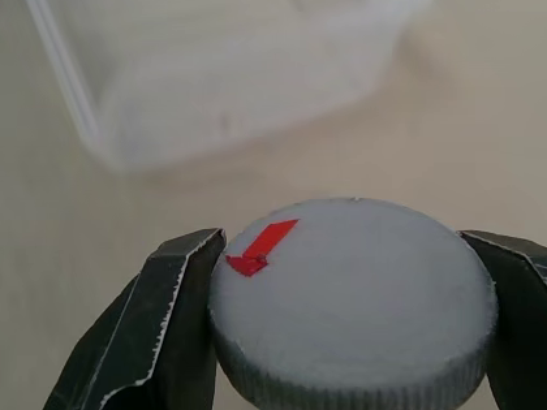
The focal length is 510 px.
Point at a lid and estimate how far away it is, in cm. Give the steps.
Pixel: (350, 306)
Edges: (210, 317), (496, 317)
Size in the image = 496 - 210 = 286 px
Actual size: about 4.4 cm
Depth = focal length * actual size / size in the image = 510 * 4.4 / 286 = 7.8 cm
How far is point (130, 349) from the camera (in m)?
0.06
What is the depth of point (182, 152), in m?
0.16
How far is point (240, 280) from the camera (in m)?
0.08
